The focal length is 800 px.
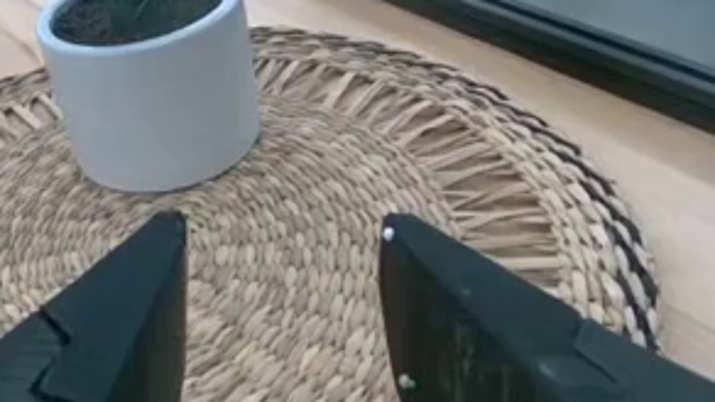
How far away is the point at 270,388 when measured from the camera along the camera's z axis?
0.893 ft

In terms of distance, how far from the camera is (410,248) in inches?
3.97

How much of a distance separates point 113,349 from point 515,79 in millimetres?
374

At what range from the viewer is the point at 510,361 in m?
0.074

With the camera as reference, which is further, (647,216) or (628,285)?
(647,216)

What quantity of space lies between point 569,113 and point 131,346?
1.150 ft

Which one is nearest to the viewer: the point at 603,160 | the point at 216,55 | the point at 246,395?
the point at 246,395

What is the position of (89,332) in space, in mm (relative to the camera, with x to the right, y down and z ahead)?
(-25, 12, 71)

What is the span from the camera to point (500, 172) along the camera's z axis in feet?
1.172

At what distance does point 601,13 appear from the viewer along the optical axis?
1.960 metres

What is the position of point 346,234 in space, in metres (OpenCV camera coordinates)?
(-0.006, 0.013, 0.331)

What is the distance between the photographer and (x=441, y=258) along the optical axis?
0.319ft

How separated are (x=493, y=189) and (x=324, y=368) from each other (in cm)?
11.7

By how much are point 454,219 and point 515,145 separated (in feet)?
0.186

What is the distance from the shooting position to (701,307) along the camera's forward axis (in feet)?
0.992

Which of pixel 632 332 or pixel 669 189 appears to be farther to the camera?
pixel 669 189

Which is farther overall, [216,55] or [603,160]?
[603,160]

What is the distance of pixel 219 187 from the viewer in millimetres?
360

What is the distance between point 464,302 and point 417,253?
0.015 m

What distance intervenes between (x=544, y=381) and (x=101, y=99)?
291mm

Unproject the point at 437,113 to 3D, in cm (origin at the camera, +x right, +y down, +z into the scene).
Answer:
(3.6, -4.3, 39.2)

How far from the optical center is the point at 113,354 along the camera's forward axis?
2.67 inches

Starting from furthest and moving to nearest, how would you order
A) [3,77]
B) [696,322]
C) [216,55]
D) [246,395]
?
1. [3,77]
2. [216,55]
3. [696,322]
4. [246,395]
